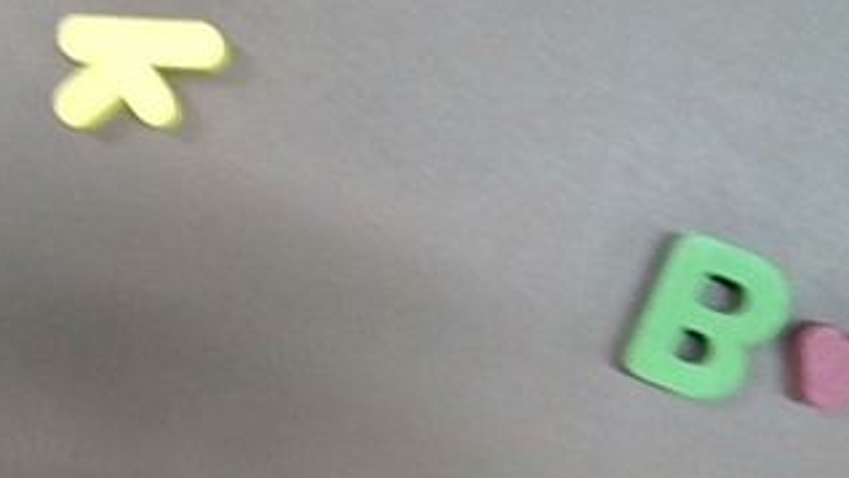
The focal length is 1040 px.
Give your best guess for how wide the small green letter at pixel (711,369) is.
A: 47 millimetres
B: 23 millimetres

B

